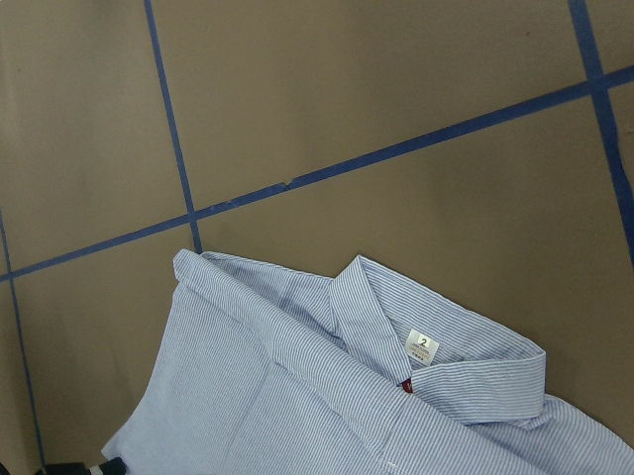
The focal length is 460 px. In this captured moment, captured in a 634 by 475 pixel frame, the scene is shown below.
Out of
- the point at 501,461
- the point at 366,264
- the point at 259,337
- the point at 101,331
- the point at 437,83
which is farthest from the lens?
the point at 101,331

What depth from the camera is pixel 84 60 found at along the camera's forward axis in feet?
1.887

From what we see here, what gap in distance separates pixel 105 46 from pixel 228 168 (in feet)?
0.810

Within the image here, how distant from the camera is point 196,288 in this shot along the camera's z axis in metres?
0.478

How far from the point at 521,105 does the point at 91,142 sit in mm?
497

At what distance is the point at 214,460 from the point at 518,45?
0.477 m

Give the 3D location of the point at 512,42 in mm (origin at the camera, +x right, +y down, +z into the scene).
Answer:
(143, -143, 337)

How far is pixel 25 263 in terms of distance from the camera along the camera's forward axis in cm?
66.2

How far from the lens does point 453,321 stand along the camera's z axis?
36.3cm

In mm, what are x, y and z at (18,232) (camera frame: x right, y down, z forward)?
(-438, -6, 668)

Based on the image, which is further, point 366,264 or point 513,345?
point 366,264

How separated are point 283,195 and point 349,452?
240mm

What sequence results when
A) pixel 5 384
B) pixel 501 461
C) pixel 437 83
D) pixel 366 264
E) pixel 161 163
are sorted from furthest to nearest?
pixel 5 384 → pixel 161 163 → pixel 366 264 → pixel 437 83 → pixel 501 461

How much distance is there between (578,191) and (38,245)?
2.175 feet

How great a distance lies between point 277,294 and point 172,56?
28.6 cm

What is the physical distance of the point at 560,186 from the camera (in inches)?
12.86

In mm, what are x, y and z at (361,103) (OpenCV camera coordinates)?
(37, -115, 397)

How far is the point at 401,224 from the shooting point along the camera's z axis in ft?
1.262

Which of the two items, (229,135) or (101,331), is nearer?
(229,135)

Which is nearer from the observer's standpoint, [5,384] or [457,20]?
[457,20]

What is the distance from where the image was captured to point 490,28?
0.344m

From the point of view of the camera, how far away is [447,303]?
0.365 meters

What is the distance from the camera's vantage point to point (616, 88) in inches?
12.09
